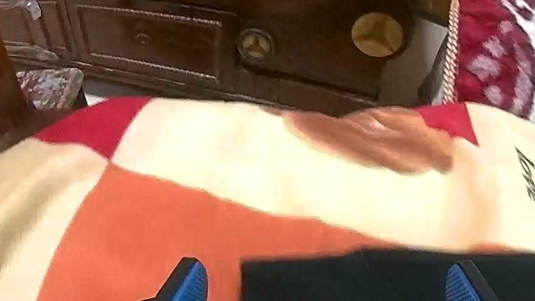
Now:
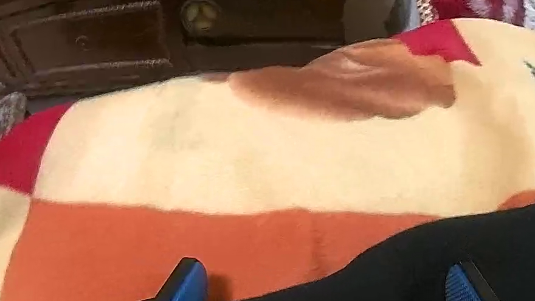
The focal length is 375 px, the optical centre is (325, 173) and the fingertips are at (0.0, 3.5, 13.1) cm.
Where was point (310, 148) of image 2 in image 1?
[333, 180]
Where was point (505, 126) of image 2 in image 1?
[483, 195]
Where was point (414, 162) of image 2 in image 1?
[407, 207]
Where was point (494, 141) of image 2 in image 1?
[471, 205]
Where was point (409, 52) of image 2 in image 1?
[423, 123]
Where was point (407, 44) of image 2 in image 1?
[423, 116]
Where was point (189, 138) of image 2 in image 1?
[245, 150]
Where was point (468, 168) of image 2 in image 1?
[446, 220]
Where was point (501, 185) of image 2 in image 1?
[468, 237]
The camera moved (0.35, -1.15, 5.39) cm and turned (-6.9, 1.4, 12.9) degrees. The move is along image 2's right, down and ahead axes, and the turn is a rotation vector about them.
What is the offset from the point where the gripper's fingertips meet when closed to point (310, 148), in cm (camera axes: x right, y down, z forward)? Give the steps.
In image 1: (333, 180)
Lens distortion: small
With the camera's turn undone = (333, 180) rotated by (6.9, -1.4, -12.9) degrees = (320, 134)
Shift in y = 134 - 148 = -14 px
Pixels from centre = 134 - 173 = -39 px
Depth = (focal length * move down - pixels from centre * move ahead) / shift = (375 * (-1.15) - (-39) * 5.39) / (-14) = (-431.25 - (-210.21)) / (-14) = -221.04 / (-14) = 15.8 cm
Right of the camera = (x - centre x) * depth / focal length = (310 - 325) * 15.8 / 375 = -0.6 cm
Down from the camera = (y - centre y) * depth / focal length = (148 - 173) * 15.8 / 375 = -1.1 cm
Offset = (right, down, depth) - fingertips = (-0.6, -1.1, 15.8) - (0.0, 3.5, 13.1) = (-0.6, -4.6, 2.7) cm
Between the fingers? no
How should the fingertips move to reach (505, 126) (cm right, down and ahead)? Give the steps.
In image 1: (483, 195)
Lens distortion: too large to triangulate
Depth by eye: about 16.4 cm
Right of the camera: about 8.6 cm
Down from the camera: about -2.3 cm
Offset = (right, down, depth) - fingertips = (8.6, -2.3, 16.4) - (0.0, 3.5, 13.1) = (8.6, -5.8, 3.3) cm
Between the fingers? no
